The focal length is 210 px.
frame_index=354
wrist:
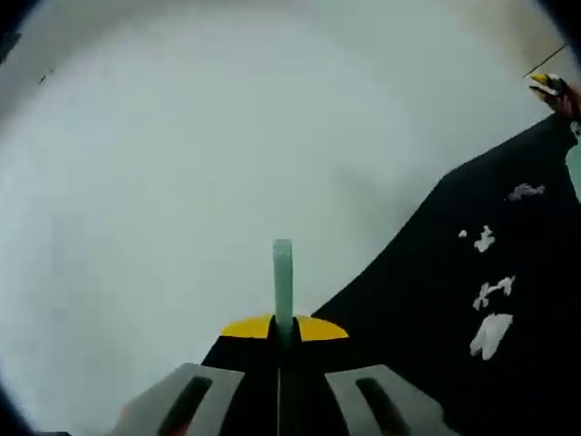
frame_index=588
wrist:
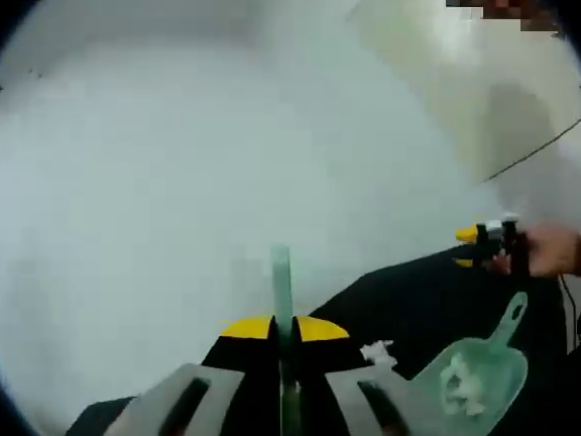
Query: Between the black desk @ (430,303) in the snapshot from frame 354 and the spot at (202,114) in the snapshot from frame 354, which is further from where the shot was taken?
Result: The spot at (202,114) in the snapshot from frame 354 is farther.
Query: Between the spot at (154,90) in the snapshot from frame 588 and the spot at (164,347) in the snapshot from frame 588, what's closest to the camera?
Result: Going with the spot at (164,347) in the snapshot from frame 588.
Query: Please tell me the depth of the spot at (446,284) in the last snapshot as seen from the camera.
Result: 37.7cm.
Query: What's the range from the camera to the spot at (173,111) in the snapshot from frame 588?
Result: It's 67.6cm away.
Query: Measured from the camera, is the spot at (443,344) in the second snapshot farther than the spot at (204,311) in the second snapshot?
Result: No.
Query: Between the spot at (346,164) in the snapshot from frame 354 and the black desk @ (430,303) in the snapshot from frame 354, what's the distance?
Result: ~43.5cm
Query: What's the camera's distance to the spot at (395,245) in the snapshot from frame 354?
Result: About 50.0cm.
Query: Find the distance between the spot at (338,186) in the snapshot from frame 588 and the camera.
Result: Roughly 91.6cm from the viewpoint.
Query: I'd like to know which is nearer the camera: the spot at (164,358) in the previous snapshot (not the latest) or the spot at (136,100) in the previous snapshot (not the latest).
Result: It looks like the spot at (164,358) in the previous snapshot (not the latest) is nearer.
